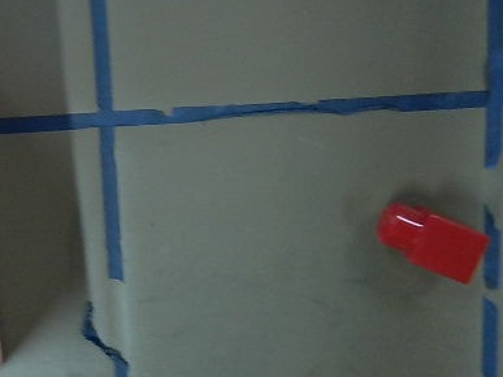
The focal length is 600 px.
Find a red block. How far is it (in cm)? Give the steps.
Location: (437, 243)
Endpoints: (380, 218), (479, 261)
Size in the image = sqrt((479 - 380)**2 + (261 - 218)**2) = 108 px
Actual size ~ 5.9 cm
Distance from the camera = focal length * actual size / size in the image = 600 * 5.9 / 108 = 32.8 cm
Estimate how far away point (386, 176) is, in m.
0.37
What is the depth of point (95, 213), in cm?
37.9
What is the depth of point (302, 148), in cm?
36.7
